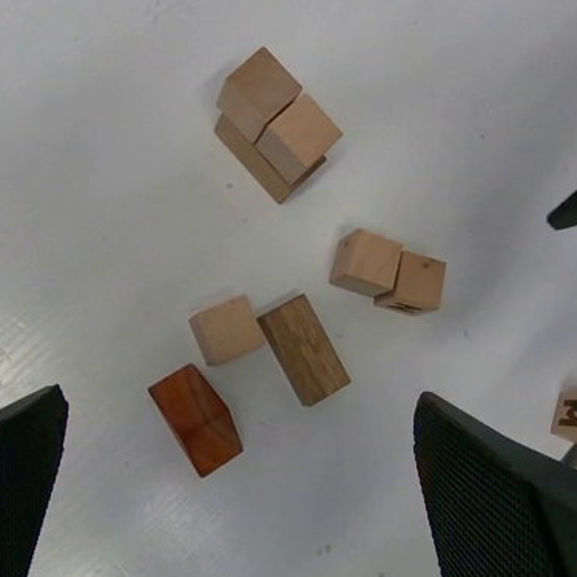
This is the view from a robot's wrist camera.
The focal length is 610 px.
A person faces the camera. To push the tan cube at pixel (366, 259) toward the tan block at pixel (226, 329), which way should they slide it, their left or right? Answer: right
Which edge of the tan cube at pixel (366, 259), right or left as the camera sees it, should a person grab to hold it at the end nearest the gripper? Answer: left
